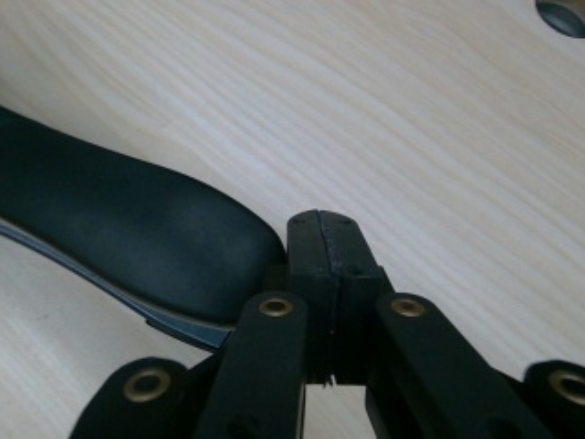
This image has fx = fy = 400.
Give the 3D distance separating the spot at pixel (35, 92) and the spot at pixel (15, 293).
A. 18 centimetres B. 11 centimetres
B
Compare the depth of the spot at pixel (15, 293) and the spot at pixel (134, 22). Which is farther?
A. the spot at pixel (134, 22) B. the spot at pixel (15, 293)
A
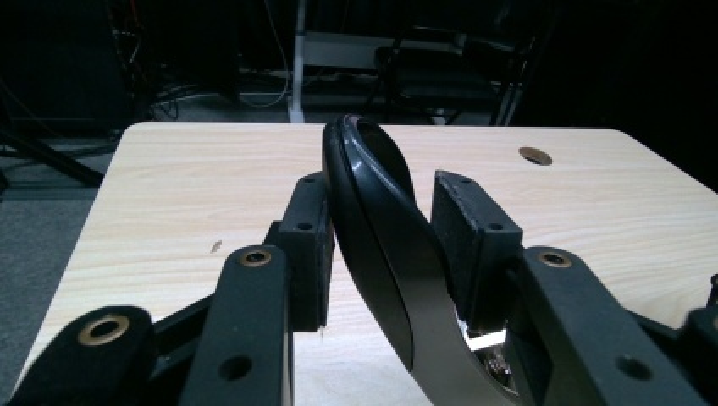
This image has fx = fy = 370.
Give the 3D distance separating the spot at pixel (65, 300) and the spot at pixel (183, 22).
A. 350 centimetres B. 165 centimetres
B
Compare the depth of the spot at pixel (183, 22) and the spot at pixel (27, 188). Which is farther?
A. the spot at pixel (27, 188) B. the spot at pixel (183, 22)
B
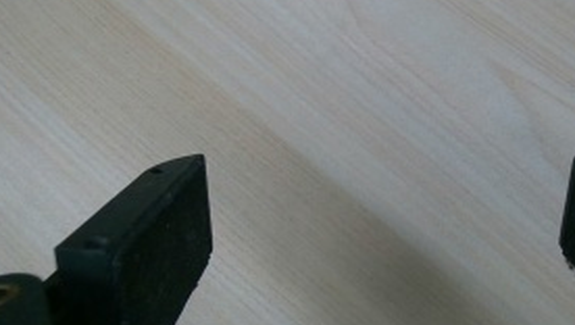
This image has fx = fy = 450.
Give the 3D distance separating the spot at pixel (311, 194) and the spot at pixel (80, 44).
A. 11 centimetres B. 23 centimetres C. 49 centimetres
A
Compare the depth of the spot at pixel (80, 44) and the spot at pixel (532, 76). Which is farther?
A. the spot at pixel (532, 76) B. the spot at pixel (80, 44)
B
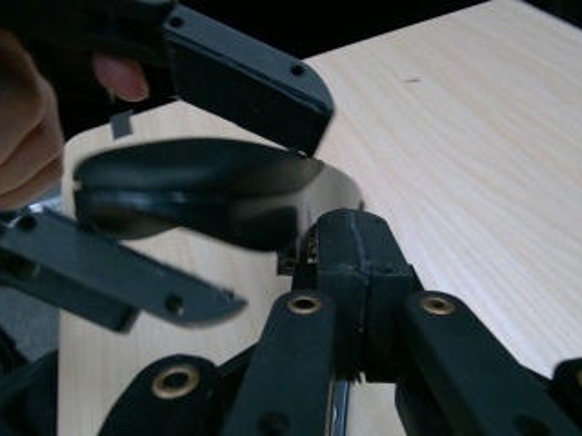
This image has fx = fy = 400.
Give the 3D distance separating the spot at pixel (233, 389) and the spot at pixel (322, 371). A rough figure will do.
2 centimetres.
Compare the depth of the spot at pixel (435, 28) and the spot at pixel (195, 37). Which is farther?
A. the spot at pixel (195, 37) B. the spot at pixel (435, 28)
B
